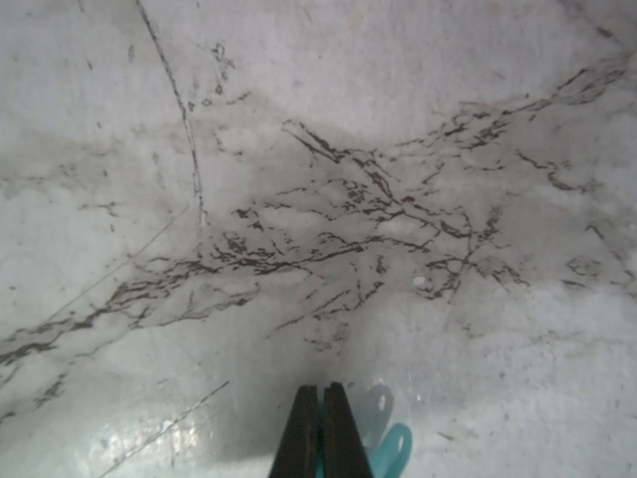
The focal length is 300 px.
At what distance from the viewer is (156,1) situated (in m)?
0.09

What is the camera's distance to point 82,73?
0.09 m

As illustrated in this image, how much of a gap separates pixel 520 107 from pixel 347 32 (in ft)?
0.21

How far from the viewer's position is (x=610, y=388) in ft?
0.36

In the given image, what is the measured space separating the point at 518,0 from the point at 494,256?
0.264 feet

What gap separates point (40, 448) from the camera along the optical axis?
92 mm

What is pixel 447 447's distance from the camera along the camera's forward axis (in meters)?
0.10

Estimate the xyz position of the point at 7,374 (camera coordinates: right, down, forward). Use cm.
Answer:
(-9.3, 3.8, 8.9)

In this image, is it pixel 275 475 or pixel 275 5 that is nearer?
pixel 275 475

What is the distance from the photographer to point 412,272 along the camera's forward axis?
0.329 feet

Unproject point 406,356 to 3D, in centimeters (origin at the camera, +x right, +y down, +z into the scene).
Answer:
(3.0, 3.7, 10.2)

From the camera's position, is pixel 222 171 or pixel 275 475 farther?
pixel 222 171

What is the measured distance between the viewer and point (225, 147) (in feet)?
0.30

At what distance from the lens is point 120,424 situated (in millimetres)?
94

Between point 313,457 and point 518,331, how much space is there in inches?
3.28

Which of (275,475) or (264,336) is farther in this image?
(264,336)

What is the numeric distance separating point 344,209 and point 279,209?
21mm

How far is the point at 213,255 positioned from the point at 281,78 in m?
0.06

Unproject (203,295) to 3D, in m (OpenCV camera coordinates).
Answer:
(-0.036, 0.016, 0.094)

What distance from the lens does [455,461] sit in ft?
0.35

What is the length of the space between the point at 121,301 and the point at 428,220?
10.1 centimetres
